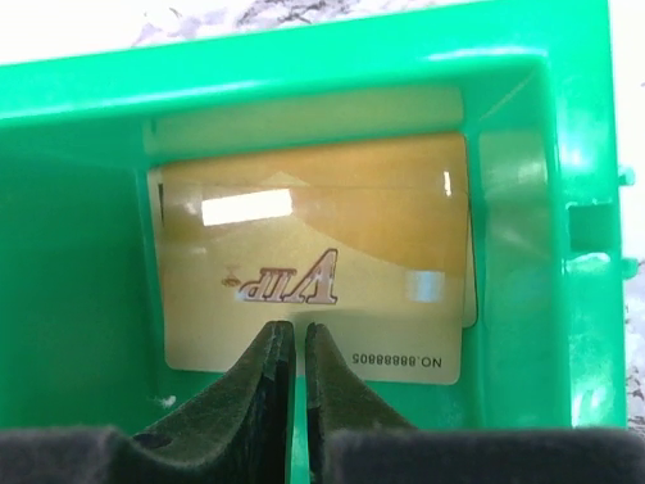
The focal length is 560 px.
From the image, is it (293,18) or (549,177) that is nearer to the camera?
(549,177)

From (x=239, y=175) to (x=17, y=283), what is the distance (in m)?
0.066

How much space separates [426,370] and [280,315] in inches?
1.75

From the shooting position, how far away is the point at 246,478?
0.074 metres

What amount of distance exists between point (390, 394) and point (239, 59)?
109mm

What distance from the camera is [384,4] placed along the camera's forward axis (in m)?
0.161

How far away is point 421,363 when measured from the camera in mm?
157

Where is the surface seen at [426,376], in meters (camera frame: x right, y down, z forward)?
(0.030, 0.038, 0.157)

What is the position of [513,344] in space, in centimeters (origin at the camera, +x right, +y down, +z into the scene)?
(4.1, 2.2, 11.7)

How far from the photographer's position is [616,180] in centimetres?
8.1

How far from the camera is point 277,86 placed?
8.7 centimetres

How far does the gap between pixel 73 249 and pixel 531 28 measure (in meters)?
0.105

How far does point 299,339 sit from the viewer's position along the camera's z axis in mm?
159

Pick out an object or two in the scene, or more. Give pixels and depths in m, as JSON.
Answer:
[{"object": "gold credit card", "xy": [316, 268], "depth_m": 0.156}, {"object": "green bin", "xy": [28, 249], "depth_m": 0.114}]

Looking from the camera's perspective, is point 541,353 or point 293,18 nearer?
point 541,353

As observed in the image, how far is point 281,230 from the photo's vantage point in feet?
0.513

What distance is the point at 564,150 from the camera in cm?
8.2

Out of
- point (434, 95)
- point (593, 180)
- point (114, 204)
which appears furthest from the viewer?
point (114, 204)
